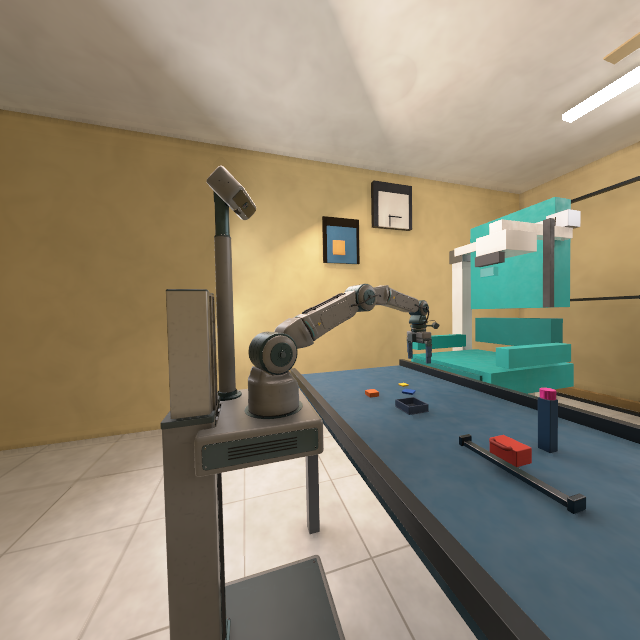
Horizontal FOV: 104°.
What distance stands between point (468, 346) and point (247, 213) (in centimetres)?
281.2

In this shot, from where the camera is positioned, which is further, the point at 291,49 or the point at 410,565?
the point at 291,49

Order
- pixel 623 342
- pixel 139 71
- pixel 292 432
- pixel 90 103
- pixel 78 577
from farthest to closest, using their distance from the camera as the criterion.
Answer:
pixel 623 342 → pixel 90 103 → pixel 139 71 → pixel 78 577 → pixel 292 432

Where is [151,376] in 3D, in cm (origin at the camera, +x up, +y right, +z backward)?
(-60.0, -179.0, -262.9)

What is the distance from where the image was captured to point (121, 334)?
2544mm

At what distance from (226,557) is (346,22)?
127.33 inches

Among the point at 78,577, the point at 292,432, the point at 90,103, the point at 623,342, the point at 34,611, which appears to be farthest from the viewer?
the point at 623,342

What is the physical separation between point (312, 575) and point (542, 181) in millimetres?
5323

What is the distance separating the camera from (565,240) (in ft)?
6.376

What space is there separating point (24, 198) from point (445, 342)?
14.095ft

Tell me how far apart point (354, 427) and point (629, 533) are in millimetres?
530

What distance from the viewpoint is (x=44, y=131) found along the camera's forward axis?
7.659 ft

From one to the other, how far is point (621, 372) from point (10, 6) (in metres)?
6.344

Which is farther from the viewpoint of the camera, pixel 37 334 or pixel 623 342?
pixel 623 342

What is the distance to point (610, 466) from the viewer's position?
0.548m

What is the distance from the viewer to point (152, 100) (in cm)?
218.5

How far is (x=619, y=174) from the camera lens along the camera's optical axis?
9.899ft

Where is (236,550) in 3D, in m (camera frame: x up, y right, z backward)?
(-1.187, -0.430, -1.275)

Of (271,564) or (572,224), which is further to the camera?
(572,224)

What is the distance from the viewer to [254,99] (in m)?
2.197

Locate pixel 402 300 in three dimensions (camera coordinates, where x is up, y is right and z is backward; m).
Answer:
(0.079, 0.333, -1.000)

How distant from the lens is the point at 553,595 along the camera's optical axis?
0.304 meters

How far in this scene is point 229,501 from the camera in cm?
161.1
